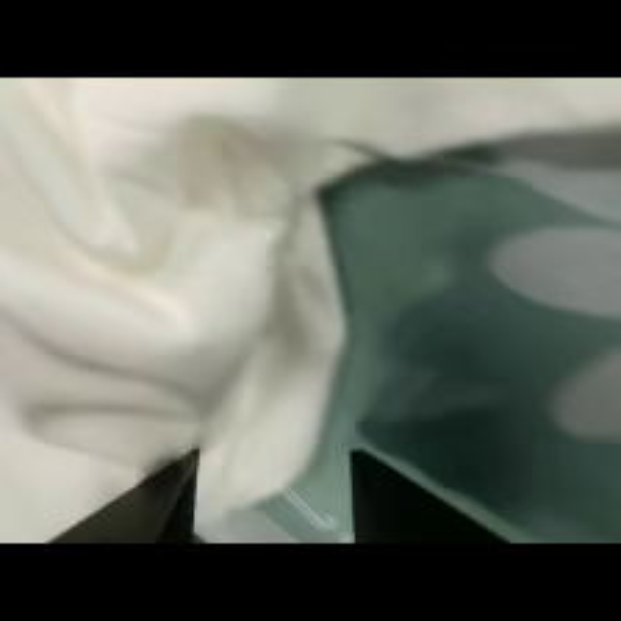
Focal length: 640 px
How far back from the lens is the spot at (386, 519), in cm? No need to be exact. 16
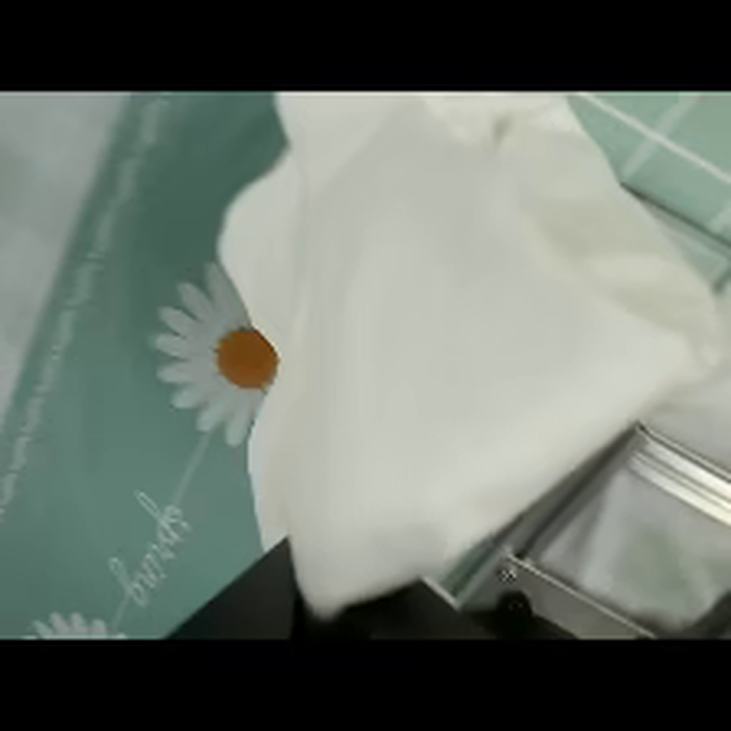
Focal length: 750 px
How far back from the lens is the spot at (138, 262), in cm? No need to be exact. 48
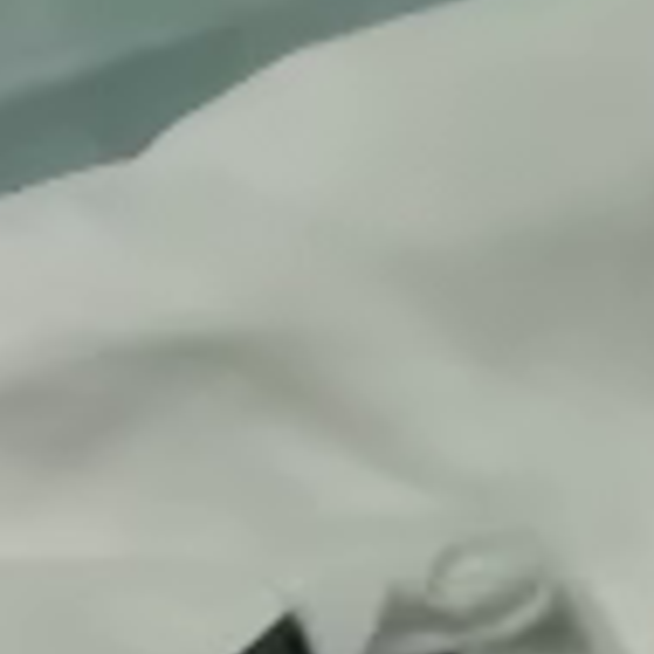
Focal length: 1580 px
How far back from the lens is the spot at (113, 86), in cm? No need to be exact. 26
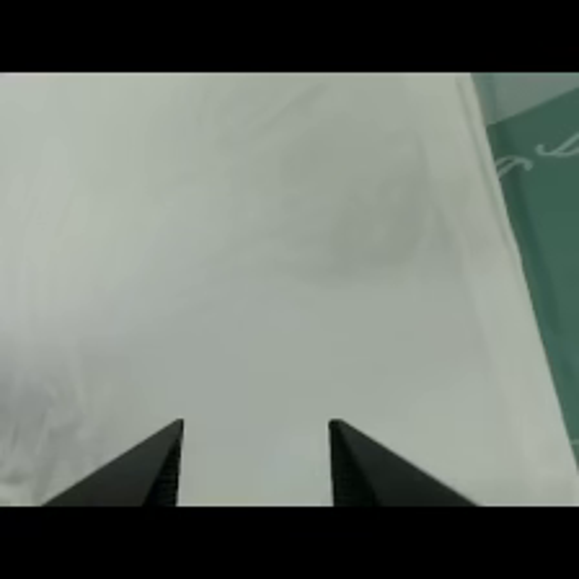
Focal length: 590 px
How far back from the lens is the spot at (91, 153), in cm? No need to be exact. 43
